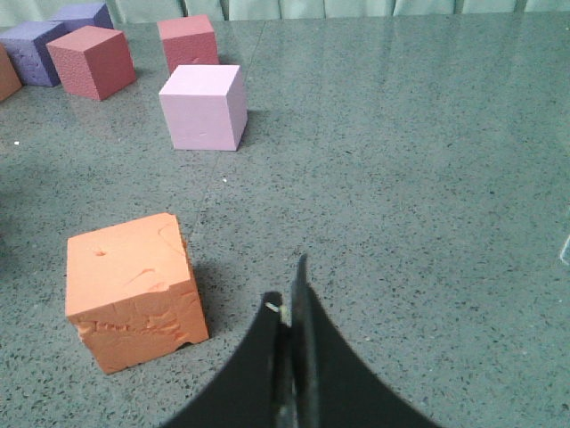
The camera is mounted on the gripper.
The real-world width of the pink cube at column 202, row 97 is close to 8.4 centimetres.
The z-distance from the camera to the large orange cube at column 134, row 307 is 23.3 centimetres.
